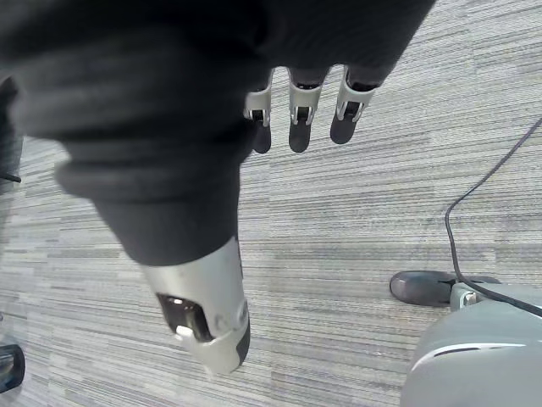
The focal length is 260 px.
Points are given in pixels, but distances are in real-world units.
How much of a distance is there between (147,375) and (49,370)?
1.767 feet

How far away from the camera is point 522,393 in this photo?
5.98 inches

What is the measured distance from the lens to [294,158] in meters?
0.67

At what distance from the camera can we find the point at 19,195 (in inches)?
53.94

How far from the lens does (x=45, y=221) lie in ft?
3.91

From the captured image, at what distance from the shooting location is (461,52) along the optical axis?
55.2 cm

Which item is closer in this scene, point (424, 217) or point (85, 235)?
point (424, 217)

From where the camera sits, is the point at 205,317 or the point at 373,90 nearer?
the point at 205,317

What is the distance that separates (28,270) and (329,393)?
1.40 meters

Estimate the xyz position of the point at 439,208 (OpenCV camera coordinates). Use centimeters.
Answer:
(35.4, -1.0, 51.9)

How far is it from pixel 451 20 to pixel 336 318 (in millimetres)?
715

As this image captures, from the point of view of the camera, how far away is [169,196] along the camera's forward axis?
0.181ft

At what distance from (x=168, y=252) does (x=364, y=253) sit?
558 millimetres

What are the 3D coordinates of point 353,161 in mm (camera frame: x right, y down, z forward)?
(211, -121, 604)

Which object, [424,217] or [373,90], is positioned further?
[424,217]

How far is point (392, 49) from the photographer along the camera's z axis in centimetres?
7.0

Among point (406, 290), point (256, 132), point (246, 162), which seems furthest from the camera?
point (246, 162)

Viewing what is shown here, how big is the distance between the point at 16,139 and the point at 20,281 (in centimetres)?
76.0

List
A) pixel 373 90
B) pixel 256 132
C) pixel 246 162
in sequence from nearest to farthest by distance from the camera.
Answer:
pixel 256 132
pixel 373 90
pixel 246 162

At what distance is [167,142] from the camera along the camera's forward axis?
48 millimetres

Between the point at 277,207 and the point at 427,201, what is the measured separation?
13.04 inches

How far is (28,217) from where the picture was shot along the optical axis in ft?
4.18

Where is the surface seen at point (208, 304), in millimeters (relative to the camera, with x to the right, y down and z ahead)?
(-16, 27, 76)
